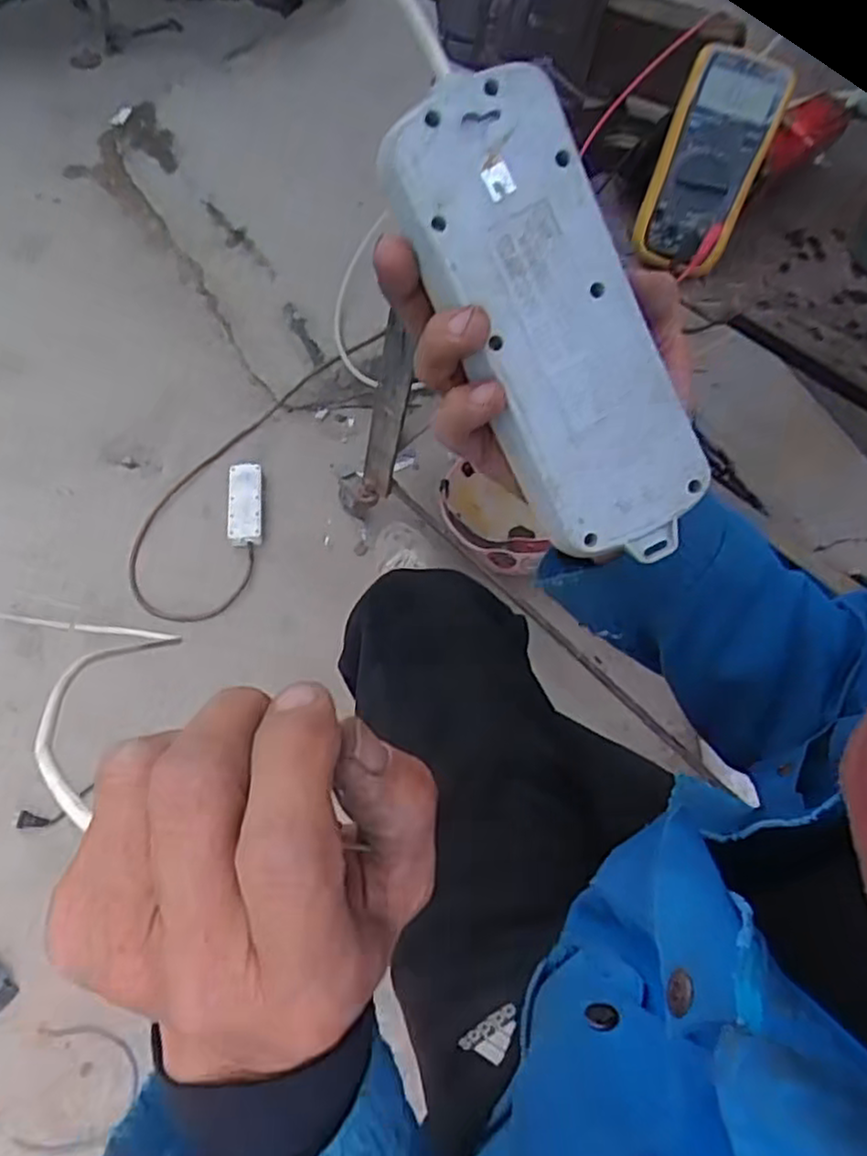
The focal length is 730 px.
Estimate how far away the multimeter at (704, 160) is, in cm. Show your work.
Endpoints: (754, 52), (662, 269)
True span ≈ 22.4 cm
Span in pixels = √((754 − 662)² + (269 − 52)²) = 236 px
Depth = focal length × true span ÷ span in pixels = 730 × 22.4 ÷ 236 = 69.3 cm
